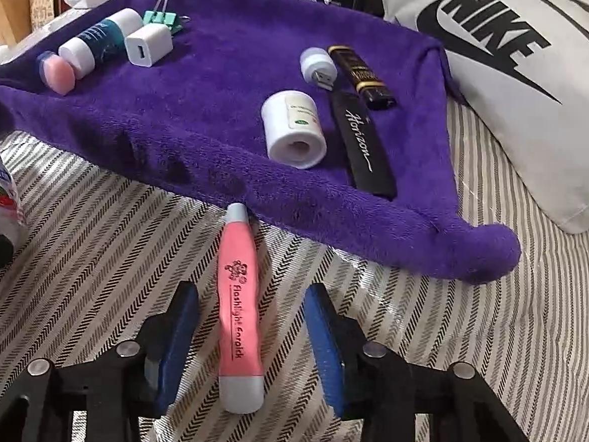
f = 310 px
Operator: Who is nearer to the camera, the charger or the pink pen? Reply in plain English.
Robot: That would be the pink pen.
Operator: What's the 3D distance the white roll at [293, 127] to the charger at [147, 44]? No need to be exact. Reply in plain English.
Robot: Around 15 centimetres.
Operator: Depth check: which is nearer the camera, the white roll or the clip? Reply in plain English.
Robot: That would be the white roll.
